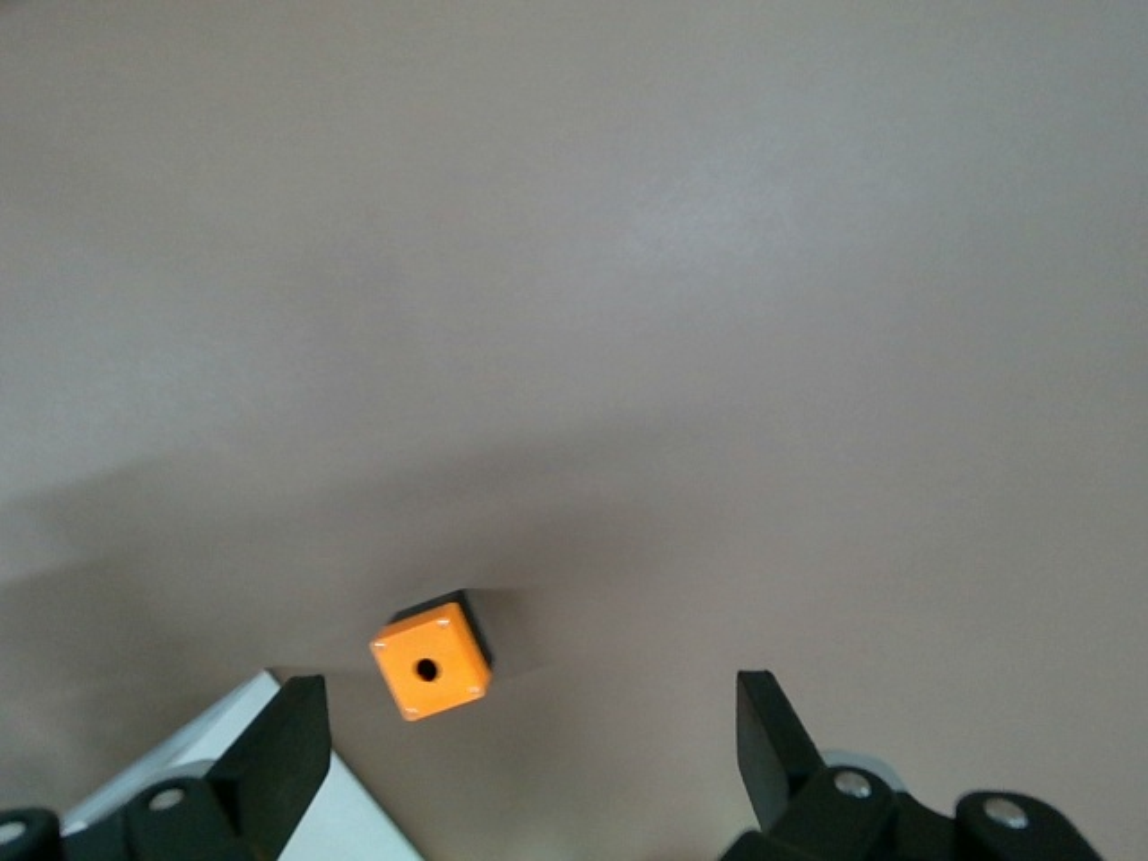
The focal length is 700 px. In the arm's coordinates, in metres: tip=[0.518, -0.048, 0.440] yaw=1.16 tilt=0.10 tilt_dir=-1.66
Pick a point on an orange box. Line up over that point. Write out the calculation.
Orange box: pixel (433, 655)
Spot straight below the gripper: (607, 427)
Offset right in the picture ≈ -0.144 m
Offset up in the picture ≈ -0.183 m
Picture right, in the arm's axes = (cos(yaw), sin(yaw)) = (cos(1.16), sin(1.16)) = (0.399, 0.917)
Picture up, in the arm's axes = (-sin(yaw), cos(yaw)) = (-0.917, 0.399)
Move = offset right × picture right + offset up × picture up = -0.144 × (0.399, 0.917) + (-0.183) × (-0.917, 0.399) = (0.110, -0.205) m
Goal = tip + move = (0.518, -0.048) + (0.110, -0.205) = (0.628, -0.253) m
Distance to move = √(0.110² + (-0.205)²) = 0.233 m
Already lined up (within 0.02 m)? 0.233 ≥ 0.02, so no
